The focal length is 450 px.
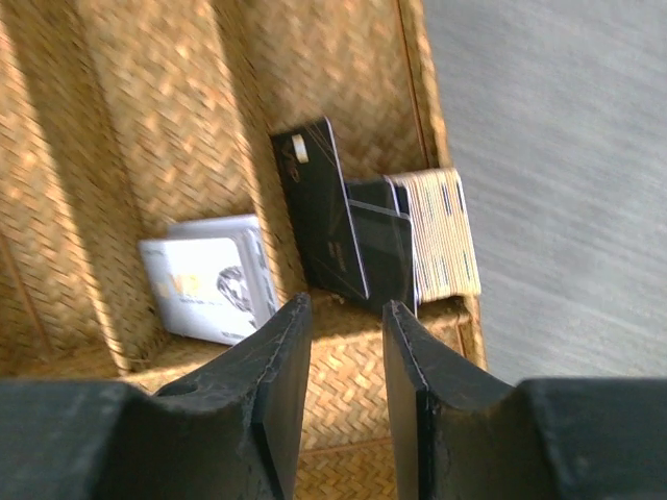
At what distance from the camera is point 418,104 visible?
23.4cm

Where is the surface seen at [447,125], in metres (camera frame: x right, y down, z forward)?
(0.062, -0.068, 0.242)

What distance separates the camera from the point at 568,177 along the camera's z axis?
0.245 metres

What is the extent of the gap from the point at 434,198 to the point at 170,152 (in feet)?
0.488

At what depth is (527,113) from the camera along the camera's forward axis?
238 millimetres

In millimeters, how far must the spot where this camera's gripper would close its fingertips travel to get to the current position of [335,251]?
70

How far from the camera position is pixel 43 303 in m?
0.275

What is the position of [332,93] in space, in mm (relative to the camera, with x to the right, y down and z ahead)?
(0, -82, 237)

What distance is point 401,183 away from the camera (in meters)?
0.180

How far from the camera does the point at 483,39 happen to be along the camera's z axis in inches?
9.10

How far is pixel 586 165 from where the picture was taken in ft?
0.796

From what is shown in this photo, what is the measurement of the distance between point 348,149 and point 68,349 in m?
0.206

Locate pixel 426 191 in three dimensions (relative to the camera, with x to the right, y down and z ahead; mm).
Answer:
(38, -24, 182)

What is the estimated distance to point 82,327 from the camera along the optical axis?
27.6 centimetres

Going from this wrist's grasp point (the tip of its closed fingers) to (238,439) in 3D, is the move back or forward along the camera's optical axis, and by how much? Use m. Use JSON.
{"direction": "back", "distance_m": 0.092}

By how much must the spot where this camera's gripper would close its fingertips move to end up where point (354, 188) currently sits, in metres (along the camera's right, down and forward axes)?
(0.005, -0.044, 0.048)

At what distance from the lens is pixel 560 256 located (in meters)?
0.256

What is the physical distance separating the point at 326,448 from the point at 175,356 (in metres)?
0.120

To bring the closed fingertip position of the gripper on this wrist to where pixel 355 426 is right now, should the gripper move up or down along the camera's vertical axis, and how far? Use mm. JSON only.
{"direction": "down", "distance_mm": 95}

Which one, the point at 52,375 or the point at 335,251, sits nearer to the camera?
the point at 335,251

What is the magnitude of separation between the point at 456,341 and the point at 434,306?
29 millimetres

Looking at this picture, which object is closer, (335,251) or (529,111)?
(335,251)

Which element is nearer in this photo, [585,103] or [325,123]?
[325,123]

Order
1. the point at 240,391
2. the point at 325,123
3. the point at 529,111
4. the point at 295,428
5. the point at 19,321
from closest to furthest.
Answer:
the point at 240,391 → the point at 295,428 → the point at 325,123 → the point at 529,111 → the point at 19,321

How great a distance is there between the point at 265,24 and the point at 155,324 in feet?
0.549

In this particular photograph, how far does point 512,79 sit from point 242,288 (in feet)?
0.578

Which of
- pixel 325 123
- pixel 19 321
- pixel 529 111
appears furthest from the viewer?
pixel 19 321
